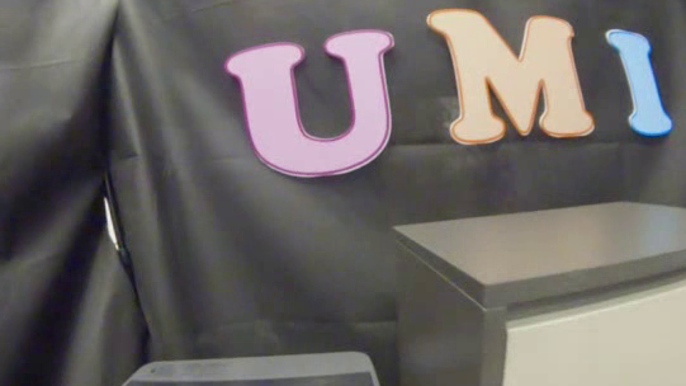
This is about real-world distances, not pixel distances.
Q1. Find the distance between pixel (x=609, y=179) and pixel (x=581, y=93). A rough figure will do. Say it as you would aloud.
A1. One hundred eighty-nine millimetres

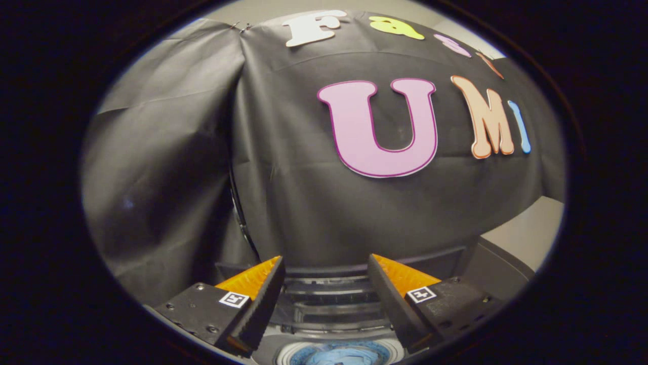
Q2. Find the distance between pixel (x=307, y=198) and the black cloth wall at pixel (x=304, y=192). A rough figure will do. Say it as you would aloud.
A2. Twenty millimetres

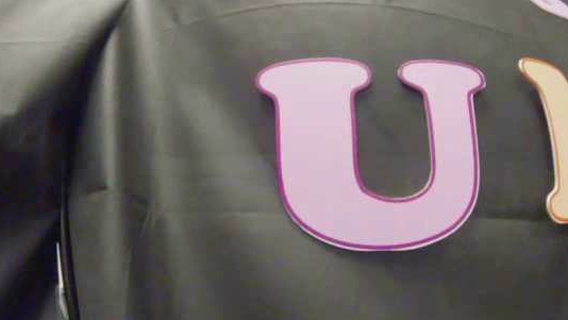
Q3. Find the distance between pixel (x=334, y=156) and pixel (x=329, y=151). A rough figure will do. Say it as you would aloud.
A3. Nine millimetres

